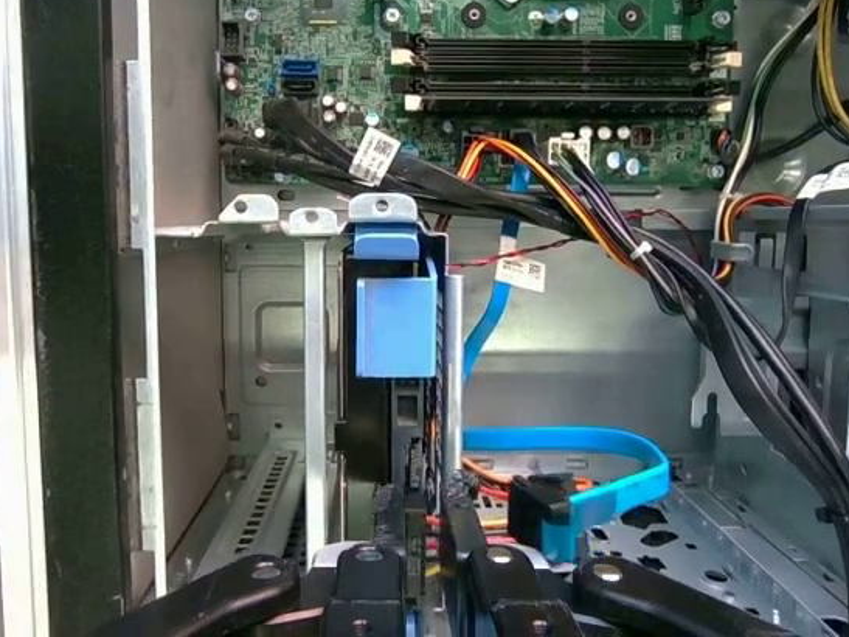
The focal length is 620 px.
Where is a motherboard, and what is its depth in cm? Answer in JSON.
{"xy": [553, 22], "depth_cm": 28.5}
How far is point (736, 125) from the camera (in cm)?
29.8
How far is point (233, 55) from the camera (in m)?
0.280
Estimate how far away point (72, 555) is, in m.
0.148
